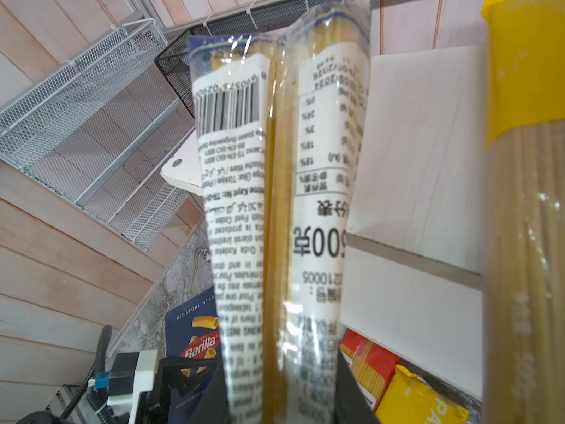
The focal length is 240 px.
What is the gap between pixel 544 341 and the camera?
0.264 ft

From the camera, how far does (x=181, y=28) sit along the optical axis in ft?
1.625

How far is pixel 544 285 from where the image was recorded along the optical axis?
0.087m

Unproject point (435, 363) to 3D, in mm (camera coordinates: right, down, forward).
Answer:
(201, 187, 321)

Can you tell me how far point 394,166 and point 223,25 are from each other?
0.441 meters

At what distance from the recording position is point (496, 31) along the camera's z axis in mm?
172

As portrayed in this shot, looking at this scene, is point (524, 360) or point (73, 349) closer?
point (524, 360)

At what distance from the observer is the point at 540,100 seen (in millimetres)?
126

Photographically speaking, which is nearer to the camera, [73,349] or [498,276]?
[498,276]

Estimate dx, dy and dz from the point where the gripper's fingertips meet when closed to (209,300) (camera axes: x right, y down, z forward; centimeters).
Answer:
(-14.6, 12.0, 38.8)

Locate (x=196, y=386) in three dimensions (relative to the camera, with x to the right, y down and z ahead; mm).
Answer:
(-142, 269, 392)

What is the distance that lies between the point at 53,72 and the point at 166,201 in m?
0.295

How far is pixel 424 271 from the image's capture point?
5.24 inches

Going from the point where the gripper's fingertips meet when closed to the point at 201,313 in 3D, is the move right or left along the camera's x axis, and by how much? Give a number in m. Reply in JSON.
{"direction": "left", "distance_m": 0.159}

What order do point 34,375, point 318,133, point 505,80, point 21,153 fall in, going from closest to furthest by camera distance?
point 318,133
point 505,80
point 21,153
point 34,375

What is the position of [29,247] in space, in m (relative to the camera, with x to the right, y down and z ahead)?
(-0.512, 0.068, 0.465)

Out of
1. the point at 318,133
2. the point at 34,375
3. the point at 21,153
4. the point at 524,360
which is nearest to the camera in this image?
the point at 318,133

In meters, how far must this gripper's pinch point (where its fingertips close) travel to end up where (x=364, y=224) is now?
0.086

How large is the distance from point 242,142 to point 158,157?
2.133ft

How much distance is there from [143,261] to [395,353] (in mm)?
647

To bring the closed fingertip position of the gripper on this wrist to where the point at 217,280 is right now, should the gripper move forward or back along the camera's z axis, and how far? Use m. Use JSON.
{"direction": "back", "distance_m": 0.040}

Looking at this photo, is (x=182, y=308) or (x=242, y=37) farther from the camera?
(x=182, y=308)

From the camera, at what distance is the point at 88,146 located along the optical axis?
503 millimetres

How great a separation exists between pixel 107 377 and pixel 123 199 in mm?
411

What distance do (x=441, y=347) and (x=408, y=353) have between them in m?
0.043

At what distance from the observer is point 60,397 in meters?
0.553

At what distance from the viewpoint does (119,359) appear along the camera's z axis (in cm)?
27.3
